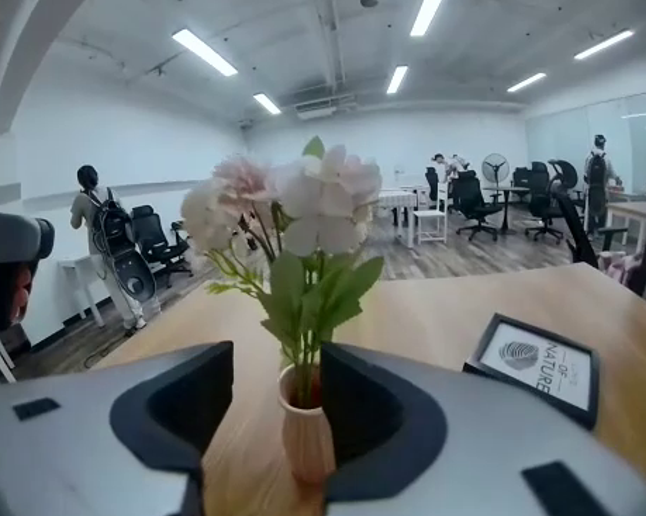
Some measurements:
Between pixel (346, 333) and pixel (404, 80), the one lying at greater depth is pixel (404, 80).
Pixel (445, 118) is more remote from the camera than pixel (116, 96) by 9.8 feet.
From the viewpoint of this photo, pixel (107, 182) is 5.7 feet away.
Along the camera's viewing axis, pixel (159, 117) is 7.8 feet out.
